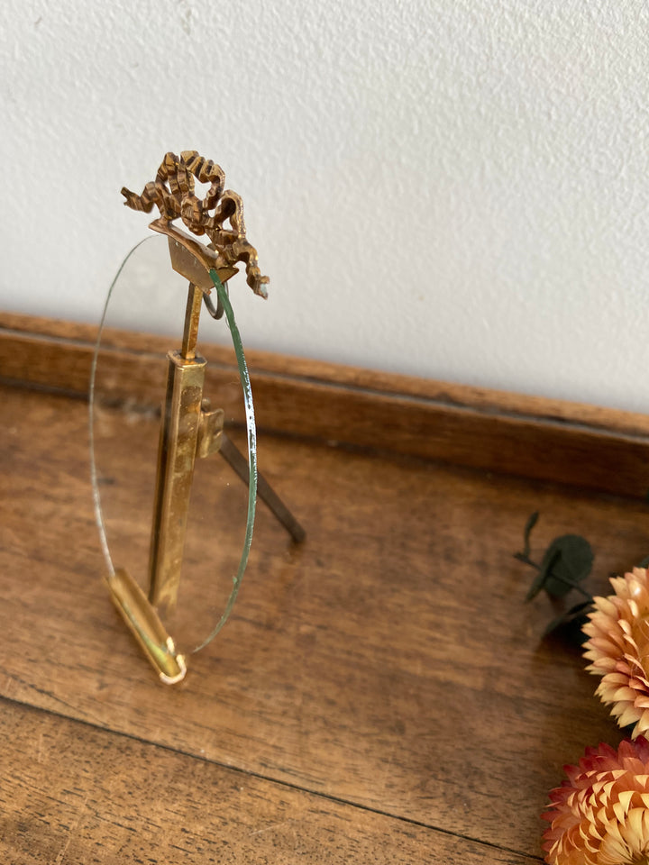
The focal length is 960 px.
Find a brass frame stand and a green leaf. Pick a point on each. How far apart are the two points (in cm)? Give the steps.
Brass frame stand: pixel (187, 396), depth ≈ 20.4 cm
Green leaf: pixel (563, 566), depth ≈ 24.3 cm
Offset across the image ≈ 9.9 cm
Depth offset = 24.3 − 20.4 = 3.9 cm
Distance = √(offset across the image² + depth offset²) = √(9.9² + 3.9²) = 10.6 cm
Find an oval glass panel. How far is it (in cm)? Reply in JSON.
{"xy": [137, 444], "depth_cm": 24.2}
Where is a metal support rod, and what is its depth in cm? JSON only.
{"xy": [261, 488], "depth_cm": 23.8}
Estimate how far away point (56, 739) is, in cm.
20.9
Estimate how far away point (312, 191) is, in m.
0.26
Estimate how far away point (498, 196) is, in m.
0.25
